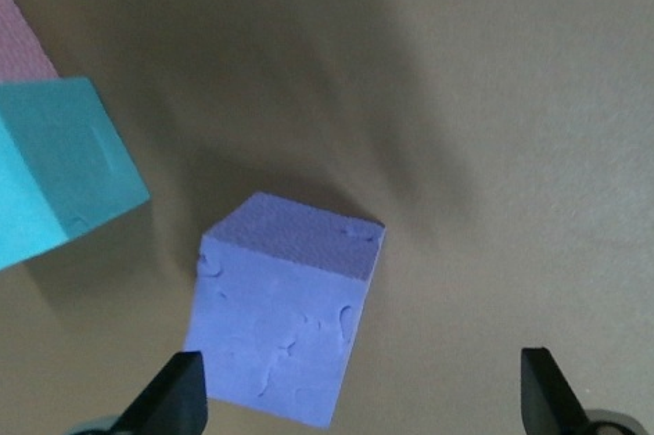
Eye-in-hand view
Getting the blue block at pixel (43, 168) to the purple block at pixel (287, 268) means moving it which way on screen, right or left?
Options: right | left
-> right
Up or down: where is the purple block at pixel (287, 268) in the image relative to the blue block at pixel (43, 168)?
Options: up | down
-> down
